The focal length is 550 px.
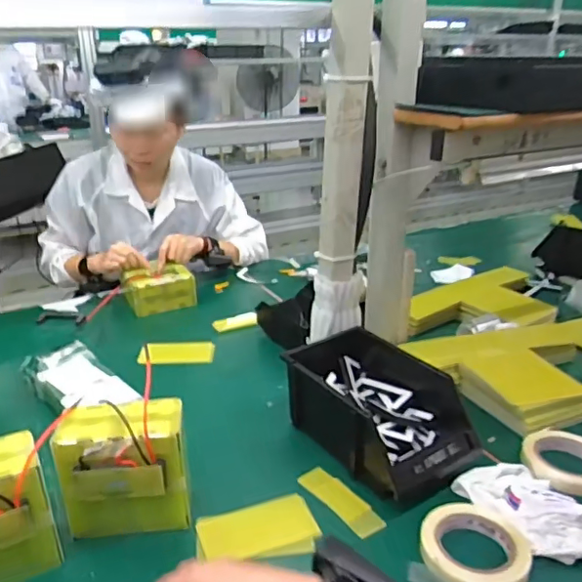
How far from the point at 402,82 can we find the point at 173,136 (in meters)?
0.65

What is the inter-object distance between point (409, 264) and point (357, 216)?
0.15 metres

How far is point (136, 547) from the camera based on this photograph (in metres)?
0.64

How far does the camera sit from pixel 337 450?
749mm

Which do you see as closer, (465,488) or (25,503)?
(25,503)

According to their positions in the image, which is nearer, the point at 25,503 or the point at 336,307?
the point at 25,503

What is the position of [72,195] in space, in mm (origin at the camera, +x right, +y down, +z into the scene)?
(-535, -233, 1334)

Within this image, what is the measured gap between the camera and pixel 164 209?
142.0cm

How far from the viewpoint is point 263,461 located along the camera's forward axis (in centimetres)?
75.6

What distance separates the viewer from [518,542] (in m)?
0.63

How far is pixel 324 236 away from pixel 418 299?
593 mm

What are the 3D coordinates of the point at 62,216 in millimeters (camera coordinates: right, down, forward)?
(-569, -186, 1354)

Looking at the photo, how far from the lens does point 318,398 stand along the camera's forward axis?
74.4cm

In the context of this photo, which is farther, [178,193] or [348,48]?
[178,193]

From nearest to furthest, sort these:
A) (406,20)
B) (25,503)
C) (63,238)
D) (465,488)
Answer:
1. (25,503)
2. (465,488)
3. (406,20)
4. (63,238)

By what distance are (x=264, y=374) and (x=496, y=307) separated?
0.63 meters

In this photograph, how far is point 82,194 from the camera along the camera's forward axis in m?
1.34

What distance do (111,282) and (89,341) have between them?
0.931 ft

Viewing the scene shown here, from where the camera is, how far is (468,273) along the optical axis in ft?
4.54

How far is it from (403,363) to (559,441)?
246 millimetres

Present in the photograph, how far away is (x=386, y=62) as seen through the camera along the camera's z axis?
0.81 meters

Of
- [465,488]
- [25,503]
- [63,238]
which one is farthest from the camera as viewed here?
[63,238]

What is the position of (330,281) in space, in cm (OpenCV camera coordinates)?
(6.0, -1.4, 84.8)
